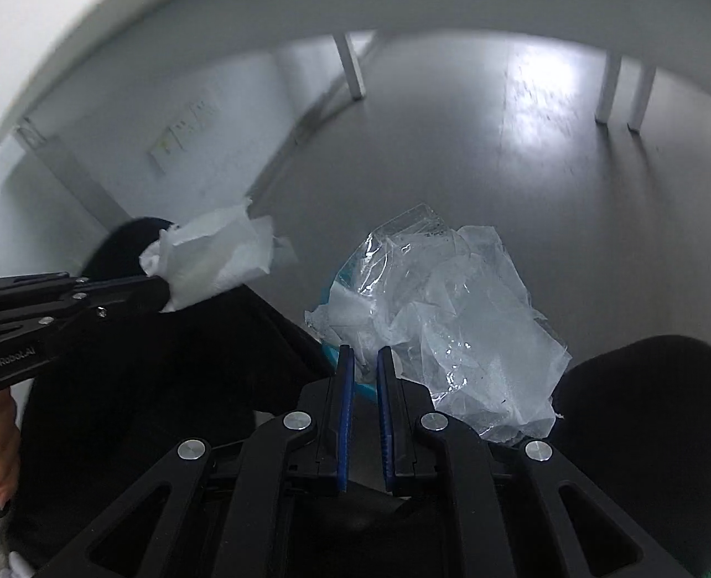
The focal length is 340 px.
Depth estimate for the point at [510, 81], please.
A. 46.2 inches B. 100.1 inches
A.

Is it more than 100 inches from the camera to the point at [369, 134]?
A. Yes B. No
B.

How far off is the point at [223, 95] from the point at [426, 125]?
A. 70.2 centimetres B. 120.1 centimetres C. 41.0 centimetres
A.

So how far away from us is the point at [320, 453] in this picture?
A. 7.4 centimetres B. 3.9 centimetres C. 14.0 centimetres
A.

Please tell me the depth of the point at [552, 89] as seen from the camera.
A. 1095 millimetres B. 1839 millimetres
A.

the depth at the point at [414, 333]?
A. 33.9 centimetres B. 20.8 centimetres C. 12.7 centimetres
C.

